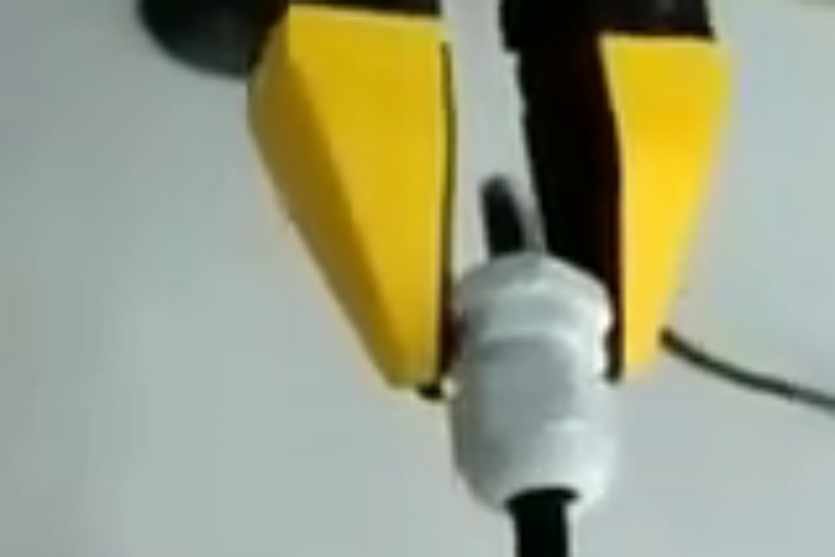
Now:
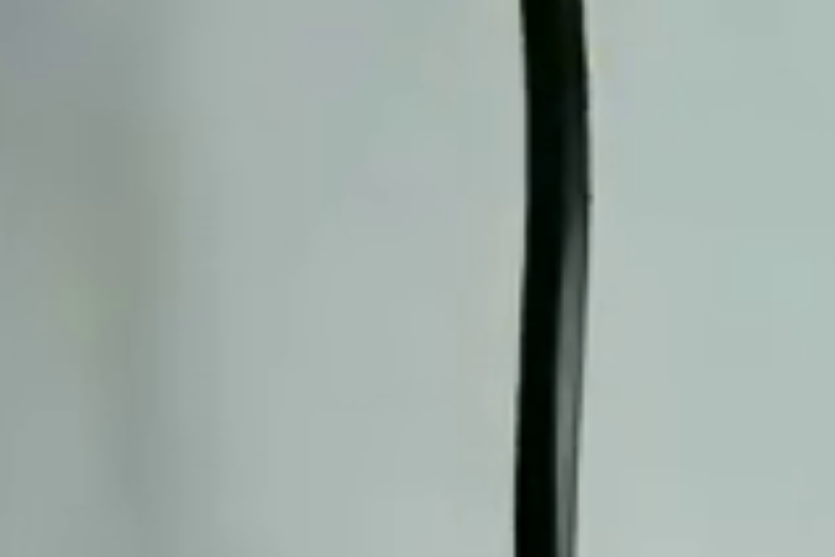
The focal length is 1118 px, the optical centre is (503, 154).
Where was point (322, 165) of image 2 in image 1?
out of view
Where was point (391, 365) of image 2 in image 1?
out of view
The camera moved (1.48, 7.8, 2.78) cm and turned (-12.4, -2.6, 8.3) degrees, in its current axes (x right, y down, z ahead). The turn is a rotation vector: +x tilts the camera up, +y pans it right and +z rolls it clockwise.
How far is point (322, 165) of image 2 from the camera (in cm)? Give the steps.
In image 1: out of view, so can't triangulate
Depth: about 27.3 cm
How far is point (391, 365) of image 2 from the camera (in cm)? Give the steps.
In image 1: out of view, so can't triangulate
Depth: about 24.4 cm
